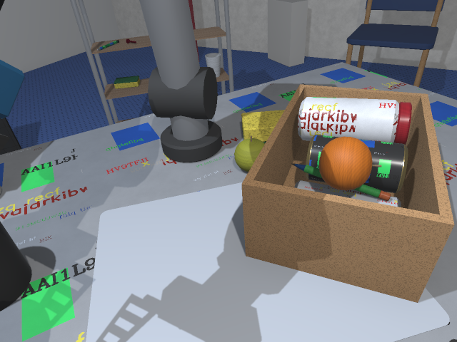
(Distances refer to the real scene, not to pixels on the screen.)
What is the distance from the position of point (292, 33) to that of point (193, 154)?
2484 mm

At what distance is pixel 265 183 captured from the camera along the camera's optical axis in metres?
0.352

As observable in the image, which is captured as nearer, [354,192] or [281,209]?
[281,209]

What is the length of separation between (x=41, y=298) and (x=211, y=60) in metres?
1.350

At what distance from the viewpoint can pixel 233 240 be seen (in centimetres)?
44.8

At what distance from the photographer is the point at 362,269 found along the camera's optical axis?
14.14 inches

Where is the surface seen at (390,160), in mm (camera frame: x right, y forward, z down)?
(202, 405, -13)

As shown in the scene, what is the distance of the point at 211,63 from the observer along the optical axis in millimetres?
1558

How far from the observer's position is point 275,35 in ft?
9.534

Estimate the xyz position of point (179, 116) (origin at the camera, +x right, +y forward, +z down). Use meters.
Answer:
(-0.088, 0.584, -0.098)

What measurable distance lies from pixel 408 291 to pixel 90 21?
14.130 ft

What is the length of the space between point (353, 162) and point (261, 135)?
29.1cm

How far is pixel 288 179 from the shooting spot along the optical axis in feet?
1.792

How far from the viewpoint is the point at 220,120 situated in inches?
29.43

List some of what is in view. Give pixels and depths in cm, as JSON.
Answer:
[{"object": "jar", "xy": [355, 119], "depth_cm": 44.5}]

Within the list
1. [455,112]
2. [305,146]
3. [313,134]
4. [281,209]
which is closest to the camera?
[281,209]

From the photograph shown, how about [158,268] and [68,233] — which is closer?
[158,268]

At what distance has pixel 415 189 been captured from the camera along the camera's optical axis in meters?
0.418
